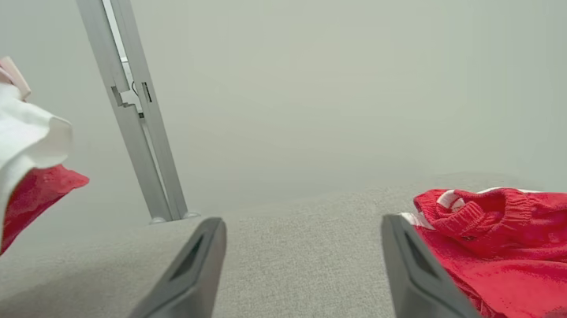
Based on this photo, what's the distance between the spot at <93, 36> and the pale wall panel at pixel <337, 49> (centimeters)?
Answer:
41.6 cm
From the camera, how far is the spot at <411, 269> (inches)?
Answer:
3.3 in
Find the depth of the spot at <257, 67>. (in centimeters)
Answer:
70.8 cm
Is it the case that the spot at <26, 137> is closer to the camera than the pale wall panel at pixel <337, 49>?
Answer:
yes
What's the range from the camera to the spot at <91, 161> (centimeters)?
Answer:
73.6 cm
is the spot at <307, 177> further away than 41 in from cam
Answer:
no
